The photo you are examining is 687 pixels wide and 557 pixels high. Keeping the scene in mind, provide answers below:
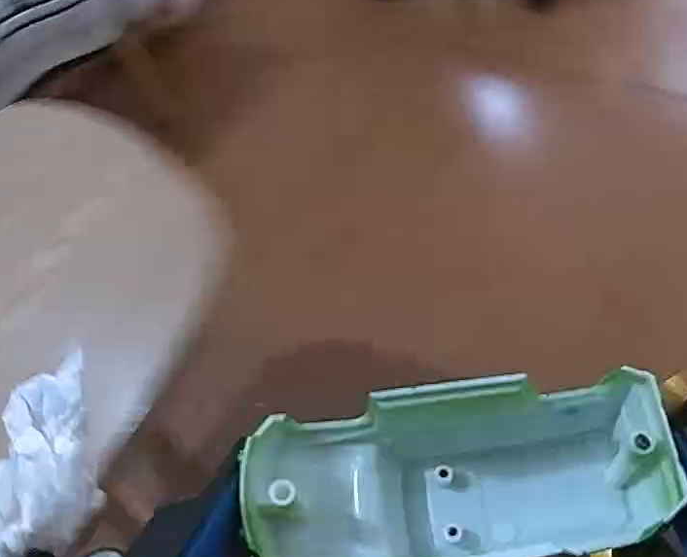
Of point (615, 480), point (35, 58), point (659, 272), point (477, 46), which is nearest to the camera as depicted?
point (615, 480)

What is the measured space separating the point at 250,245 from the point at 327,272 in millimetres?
157

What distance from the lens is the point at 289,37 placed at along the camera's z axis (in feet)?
4.222

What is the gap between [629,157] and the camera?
764mm

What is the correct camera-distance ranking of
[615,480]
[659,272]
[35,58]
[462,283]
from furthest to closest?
1. [35,58]
2. [462,283]
3. [659,272]
4. [615,480]

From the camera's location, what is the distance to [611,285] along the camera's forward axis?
26.21 inches

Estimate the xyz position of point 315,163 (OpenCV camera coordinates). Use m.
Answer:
(-0.049, -0.189, 0.980)

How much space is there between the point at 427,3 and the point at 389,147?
0.463 m

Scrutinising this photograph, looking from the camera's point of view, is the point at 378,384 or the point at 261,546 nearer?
the point at 261,546

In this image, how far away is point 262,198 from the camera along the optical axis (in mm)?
980

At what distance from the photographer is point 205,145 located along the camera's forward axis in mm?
1137

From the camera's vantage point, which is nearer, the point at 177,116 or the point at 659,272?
the point at 659,272

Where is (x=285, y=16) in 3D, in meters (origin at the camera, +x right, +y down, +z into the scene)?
(-0.164, -0.638, 1.366)

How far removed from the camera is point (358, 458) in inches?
4.22

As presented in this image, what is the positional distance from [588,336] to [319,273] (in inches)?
14.85

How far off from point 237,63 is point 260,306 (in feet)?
2.310

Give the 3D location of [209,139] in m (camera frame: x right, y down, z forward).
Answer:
(-0.272, -0.272, 1.146)

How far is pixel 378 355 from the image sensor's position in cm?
73.1

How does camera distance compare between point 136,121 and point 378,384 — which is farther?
point 136,121

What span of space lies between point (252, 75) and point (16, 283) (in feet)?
3.288

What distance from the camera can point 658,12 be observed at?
93.5 centimetres

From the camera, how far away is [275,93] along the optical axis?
1.154 metres

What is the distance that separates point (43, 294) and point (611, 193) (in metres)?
0.694
